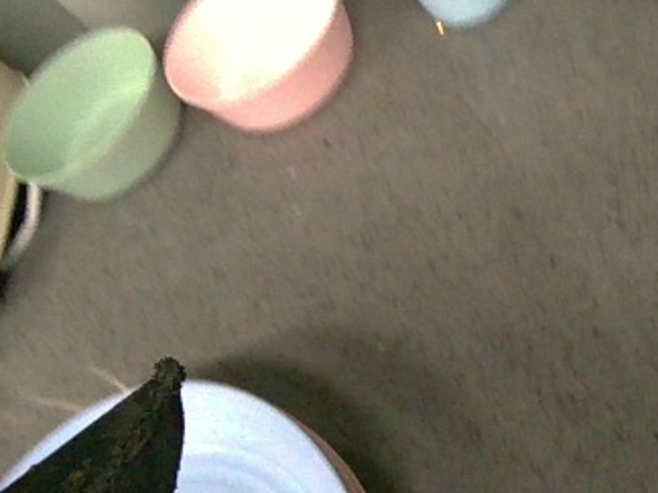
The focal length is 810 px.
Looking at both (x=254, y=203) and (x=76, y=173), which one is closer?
(x=254, y=203)

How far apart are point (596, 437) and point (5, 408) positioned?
33.7 cm

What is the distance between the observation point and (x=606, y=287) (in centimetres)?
33.1

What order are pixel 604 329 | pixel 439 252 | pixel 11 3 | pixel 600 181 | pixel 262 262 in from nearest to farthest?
pixel 604 329 → pixel 600 181 → pixel 439 252 → pixel 262 262 → pixel 11 3

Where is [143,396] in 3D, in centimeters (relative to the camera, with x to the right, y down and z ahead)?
(-2.0, 1.7, 9.5)

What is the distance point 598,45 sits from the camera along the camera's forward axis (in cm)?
40.2

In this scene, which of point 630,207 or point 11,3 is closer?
point 630,207

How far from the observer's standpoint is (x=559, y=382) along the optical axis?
32.2 centimetres

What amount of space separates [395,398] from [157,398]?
0.272 metres

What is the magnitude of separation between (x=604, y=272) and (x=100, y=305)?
0.292 meters

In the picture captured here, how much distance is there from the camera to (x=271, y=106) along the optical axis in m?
0.465

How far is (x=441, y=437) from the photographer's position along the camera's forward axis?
13.28 inches

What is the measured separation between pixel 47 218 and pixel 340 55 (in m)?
0.226

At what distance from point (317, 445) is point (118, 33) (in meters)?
0.334

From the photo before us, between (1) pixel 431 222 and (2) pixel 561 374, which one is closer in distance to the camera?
(2) pixel 561 374

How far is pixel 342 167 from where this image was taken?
449mm

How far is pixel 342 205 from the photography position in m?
0.434

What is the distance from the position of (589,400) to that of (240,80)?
1.013 ft

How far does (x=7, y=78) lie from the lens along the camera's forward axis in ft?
1.925

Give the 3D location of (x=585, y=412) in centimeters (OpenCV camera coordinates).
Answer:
(10.1, 6.6, 31.1)

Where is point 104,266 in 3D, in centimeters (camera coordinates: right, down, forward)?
(-13.1, 1.2, 50.4)

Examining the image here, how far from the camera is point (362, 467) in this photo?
350 mm

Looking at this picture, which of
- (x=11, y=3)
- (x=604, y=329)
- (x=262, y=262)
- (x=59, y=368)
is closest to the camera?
(x=604, y=329)
